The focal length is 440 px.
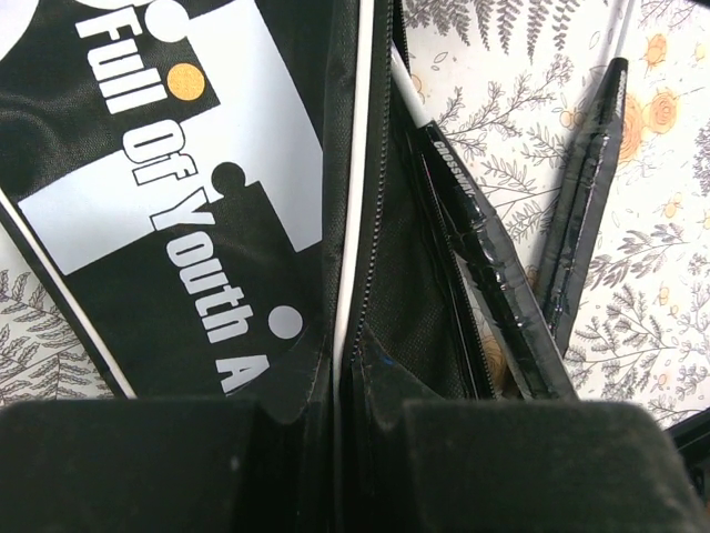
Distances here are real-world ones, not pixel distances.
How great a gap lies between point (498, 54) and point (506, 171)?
6.2 cm

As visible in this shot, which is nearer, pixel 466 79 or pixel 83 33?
pixel 83 33

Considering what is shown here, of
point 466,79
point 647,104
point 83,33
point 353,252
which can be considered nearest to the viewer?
point 353,252

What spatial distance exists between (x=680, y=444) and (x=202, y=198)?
0.16 m

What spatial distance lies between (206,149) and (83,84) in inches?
1.78

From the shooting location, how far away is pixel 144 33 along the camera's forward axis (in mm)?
149

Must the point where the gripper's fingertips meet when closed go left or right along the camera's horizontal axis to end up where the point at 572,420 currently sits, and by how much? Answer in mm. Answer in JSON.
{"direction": "right", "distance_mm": 19}

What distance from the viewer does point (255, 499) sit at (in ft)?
0.15

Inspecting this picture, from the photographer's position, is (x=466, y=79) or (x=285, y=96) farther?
(x=466, y=79)

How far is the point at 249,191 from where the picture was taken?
0.17 metres

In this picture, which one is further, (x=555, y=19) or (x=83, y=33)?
(x=555, y=19)

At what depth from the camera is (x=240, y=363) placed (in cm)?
17.4

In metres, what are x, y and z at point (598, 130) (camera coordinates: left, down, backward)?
(-0.143, -0.080, -0.245)

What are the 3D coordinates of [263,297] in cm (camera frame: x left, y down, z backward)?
(3.2, 1.0, -17.0)

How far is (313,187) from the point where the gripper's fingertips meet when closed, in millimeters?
56

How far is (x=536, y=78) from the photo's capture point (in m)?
0.24

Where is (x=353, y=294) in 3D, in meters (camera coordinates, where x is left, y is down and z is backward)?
(-0.002, 0.006, -0.111)

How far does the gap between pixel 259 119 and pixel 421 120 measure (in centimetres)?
6.7

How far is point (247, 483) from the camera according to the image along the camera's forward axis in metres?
0.04

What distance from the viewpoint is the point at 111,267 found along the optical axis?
0.529 ft

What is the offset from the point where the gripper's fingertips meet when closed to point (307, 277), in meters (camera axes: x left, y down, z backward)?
(0.014, -0.015, -0.023)

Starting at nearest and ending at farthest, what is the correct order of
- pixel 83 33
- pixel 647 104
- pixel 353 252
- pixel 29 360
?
pixel 353 252 < pixel 83 33 < pixel 29 360 < pixel 647 104

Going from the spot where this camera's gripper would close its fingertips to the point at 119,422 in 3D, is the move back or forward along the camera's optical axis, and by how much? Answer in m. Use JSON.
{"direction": "back", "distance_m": 0.117}

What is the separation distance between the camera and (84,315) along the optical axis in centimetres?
16.4

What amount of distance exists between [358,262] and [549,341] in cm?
13.8

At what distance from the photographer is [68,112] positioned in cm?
14.9

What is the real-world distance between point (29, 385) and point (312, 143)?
0.485ft
